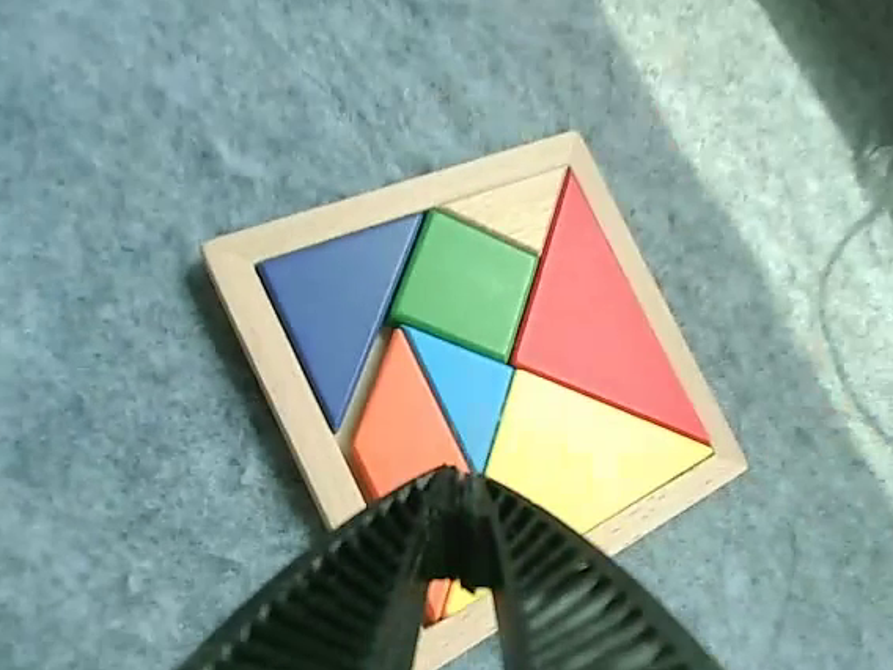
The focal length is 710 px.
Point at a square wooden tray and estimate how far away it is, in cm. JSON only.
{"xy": [263, 378], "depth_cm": 17.5}
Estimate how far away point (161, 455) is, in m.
0.170
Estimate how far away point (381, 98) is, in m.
0.217
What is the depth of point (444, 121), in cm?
22.3
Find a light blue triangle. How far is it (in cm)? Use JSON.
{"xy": [463, 389], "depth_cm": 19.2}
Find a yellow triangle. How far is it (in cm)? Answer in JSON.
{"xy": [587, 445], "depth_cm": 20.2}
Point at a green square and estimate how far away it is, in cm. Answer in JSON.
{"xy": [466, 282], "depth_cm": 20.1}
